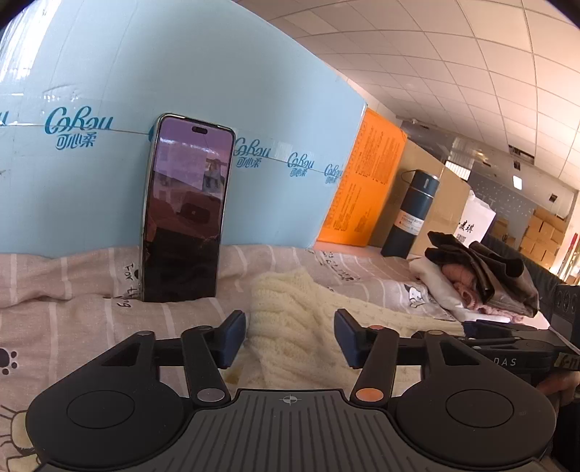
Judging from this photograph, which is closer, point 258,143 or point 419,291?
point 258,143

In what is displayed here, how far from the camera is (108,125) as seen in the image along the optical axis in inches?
5.86

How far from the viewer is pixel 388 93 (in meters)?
4.267

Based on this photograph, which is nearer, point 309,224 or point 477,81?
point 309,224

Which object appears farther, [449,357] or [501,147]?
[501,147]

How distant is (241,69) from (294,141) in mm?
119

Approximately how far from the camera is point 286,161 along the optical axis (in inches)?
12.33

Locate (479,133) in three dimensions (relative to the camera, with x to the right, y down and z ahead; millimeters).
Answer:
(3520, -2179, 3800)

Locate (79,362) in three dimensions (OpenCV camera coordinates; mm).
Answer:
(-131, 69, 118)

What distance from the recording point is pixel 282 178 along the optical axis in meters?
0.322

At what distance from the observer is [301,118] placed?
296 mm

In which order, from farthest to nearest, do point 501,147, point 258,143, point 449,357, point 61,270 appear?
point 501,147
point 258,143
point 61,270
point 449,357

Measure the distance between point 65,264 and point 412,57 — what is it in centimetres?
382.1

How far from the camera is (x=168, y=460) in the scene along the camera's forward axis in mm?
35

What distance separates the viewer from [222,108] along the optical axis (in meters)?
0.215

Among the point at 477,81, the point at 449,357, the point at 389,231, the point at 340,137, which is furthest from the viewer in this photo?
the point at 477,81

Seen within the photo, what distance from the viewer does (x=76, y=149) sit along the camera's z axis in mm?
138

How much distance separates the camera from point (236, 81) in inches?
8.22

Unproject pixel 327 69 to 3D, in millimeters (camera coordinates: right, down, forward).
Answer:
(45, -226, 282)

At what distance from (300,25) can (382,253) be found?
146.42 inches

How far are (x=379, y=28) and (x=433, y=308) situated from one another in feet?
10.681

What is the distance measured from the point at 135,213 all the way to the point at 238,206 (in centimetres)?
11.8

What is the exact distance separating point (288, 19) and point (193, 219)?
390.1cm
